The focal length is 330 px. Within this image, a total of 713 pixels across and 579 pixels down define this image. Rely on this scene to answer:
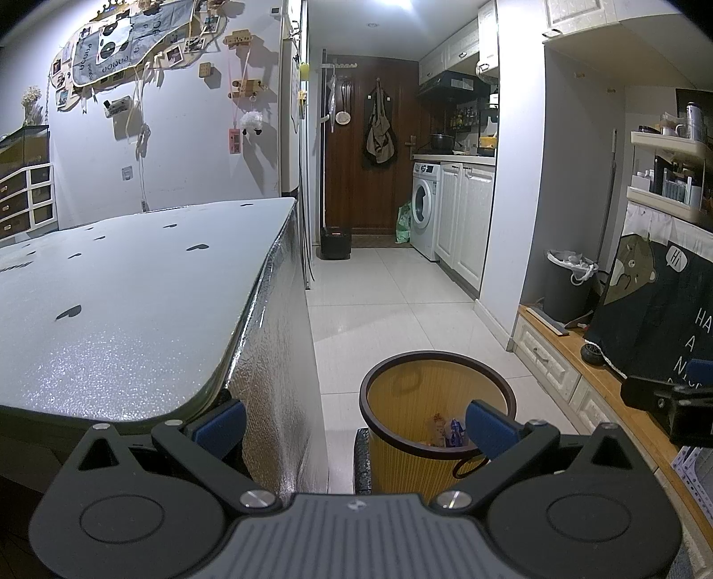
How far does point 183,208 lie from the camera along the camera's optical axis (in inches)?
26.93

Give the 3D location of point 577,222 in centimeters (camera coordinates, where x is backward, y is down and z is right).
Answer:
(-120.7, -46.1, 100.0)

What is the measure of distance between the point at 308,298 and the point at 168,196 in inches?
43.58

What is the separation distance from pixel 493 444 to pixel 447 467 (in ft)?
1.132

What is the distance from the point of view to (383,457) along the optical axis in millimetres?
472

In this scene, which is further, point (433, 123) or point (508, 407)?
point (433, 123)

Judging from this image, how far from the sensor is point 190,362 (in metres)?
0.151

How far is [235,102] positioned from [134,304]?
1171 mm

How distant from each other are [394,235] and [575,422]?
2755 millimetres

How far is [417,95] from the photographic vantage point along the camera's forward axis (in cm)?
275.9

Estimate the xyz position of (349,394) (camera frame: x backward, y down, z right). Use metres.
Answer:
(-1.279, 0.272, -0.025)

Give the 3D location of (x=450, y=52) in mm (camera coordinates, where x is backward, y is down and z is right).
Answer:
(-1877, -2146, 748)

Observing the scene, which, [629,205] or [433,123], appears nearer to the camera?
[629,205]

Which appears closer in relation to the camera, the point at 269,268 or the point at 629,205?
the point at 269,268

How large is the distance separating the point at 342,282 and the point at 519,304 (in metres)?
1.244

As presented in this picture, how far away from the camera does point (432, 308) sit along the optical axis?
1.965 meters

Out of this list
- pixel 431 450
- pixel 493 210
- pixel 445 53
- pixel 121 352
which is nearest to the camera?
pixel 121 352

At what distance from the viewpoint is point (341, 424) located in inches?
44.59

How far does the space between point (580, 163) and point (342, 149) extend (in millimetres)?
2394

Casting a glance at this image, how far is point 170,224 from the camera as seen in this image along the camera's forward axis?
0.512 m

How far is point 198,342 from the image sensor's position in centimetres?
16.7

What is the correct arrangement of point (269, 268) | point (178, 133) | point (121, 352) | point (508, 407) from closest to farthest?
point (121, 352)
point (269, 268)
point (508, 407)
point (178, 133)

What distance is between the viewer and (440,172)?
234.1cm
